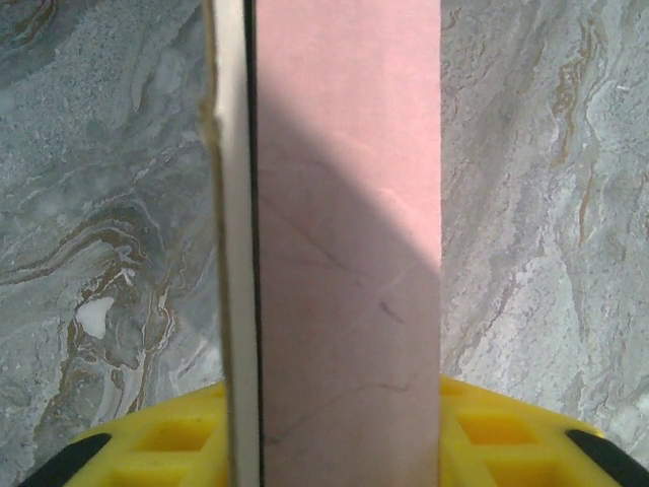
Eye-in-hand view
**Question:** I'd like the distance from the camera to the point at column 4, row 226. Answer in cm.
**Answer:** 20.9 cm

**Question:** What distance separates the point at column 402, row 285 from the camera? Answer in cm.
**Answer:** 6.1 cm

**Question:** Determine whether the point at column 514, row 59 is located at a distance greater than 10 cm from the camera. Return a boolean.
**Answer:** true

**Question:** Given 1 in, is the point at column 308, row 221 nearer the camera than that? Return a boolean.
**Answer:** false

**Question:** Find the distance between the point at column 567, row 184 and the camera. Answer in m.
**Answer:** 0.194 m

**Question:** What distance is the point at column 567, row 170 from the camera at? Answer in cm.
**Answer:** 19.5 cm

